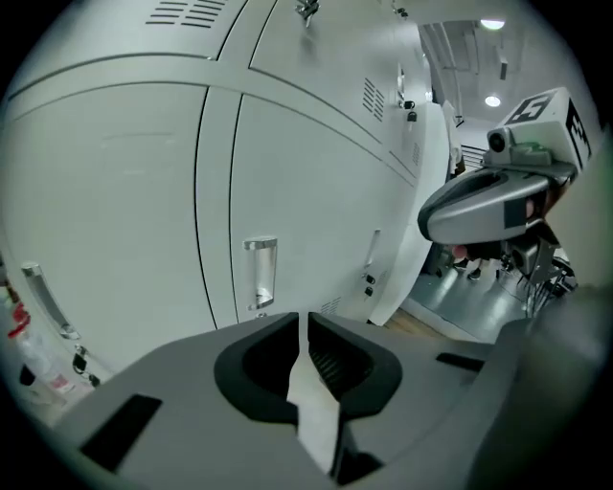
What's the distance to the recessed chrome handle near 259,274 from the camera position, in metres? 0.19 metres
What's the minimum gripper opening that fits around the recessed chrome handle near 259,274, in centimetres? 4 centimetres
